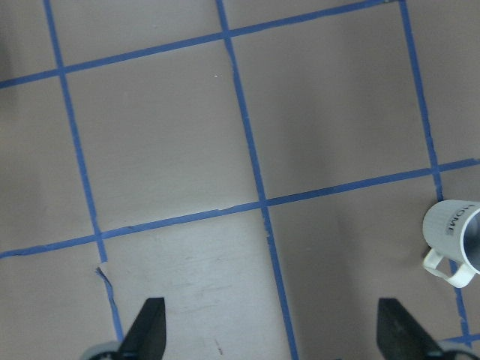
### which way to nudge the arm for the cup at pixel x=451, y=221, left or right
My answer: right.

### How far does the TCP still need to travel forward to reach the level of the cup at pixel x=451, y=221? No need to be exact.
It's 25 centimetres.

